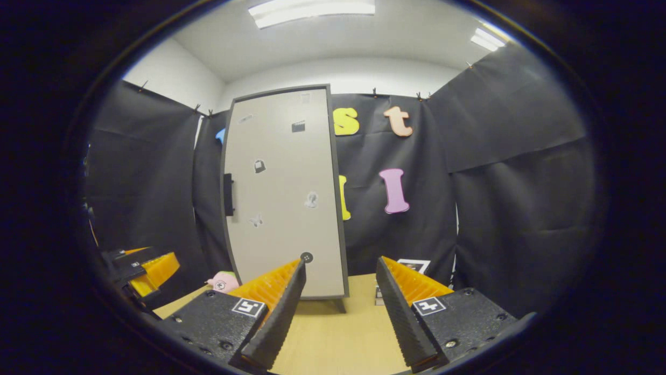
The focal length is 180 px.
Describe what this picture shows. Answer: A fisheye view shows black and orange gripper jaws in front of a pale cabinet with a dark frame, standing on a light wooden surface against black curtains decorated with colorful letters.
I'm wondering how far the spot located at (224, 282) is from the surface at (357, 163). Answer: 1068 millimetres
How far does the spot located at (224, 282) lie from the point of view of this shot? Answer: 552 millimetres
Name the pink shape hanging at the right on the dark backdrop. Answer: It is a decorative cutout that looks like a letter I or a lowercase l.
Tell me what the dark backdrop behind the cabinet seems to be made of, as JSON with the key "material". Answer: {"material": "fabric"}
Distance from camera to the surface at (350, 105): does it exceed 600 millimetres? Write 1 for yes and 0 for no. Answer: 1
